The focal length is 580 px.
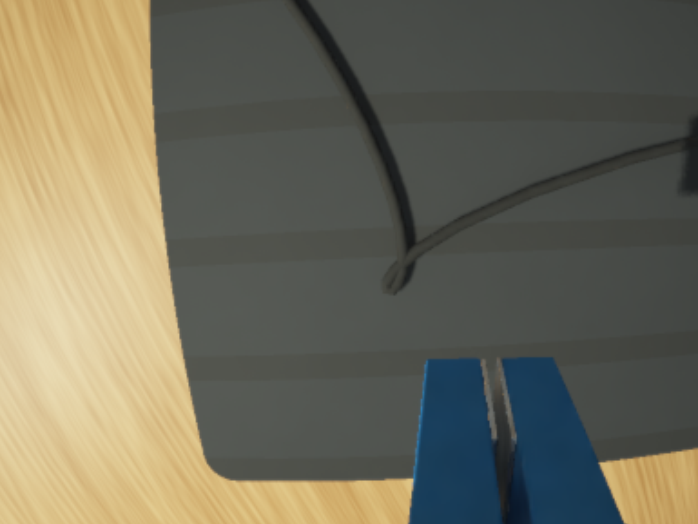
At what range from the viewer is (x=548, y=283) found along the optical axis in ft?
0.608

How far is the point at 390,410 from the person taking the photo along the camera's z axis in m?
0.201

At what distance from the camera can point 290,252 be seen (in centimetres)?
19.0

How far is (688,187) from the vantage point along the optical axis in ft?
0.568

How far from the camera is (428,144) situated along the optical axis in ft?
0.583

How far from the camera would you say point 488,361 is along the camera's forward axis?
0.635 ft

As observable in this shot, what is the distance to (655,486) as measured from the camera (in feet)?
0.666
